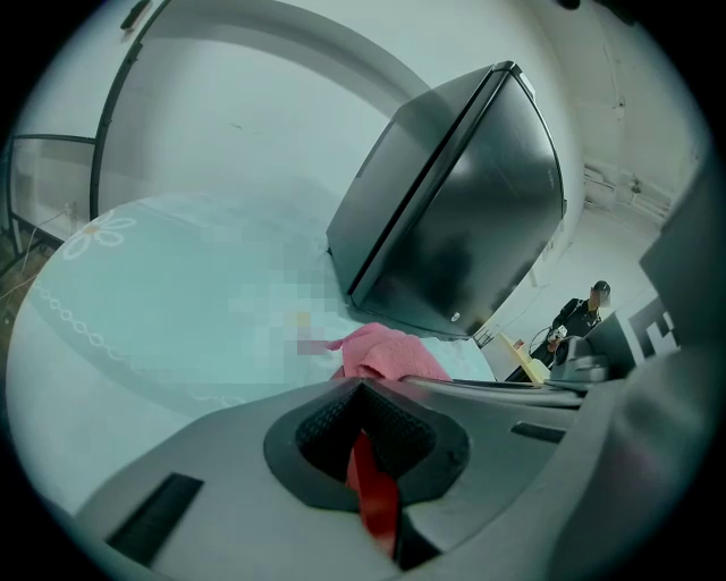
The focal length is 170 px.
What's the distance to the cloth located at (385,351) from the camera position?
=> ~11.6 cm
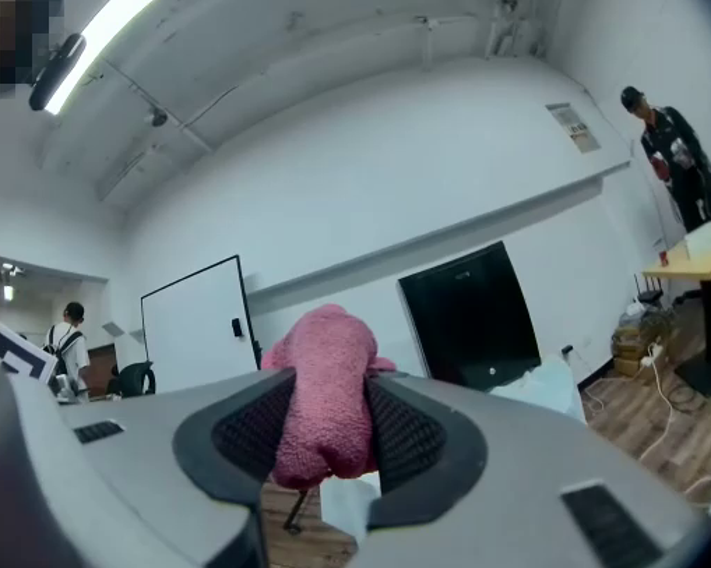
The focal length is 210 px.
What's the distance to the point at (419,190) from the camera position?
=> ~122.4 cm
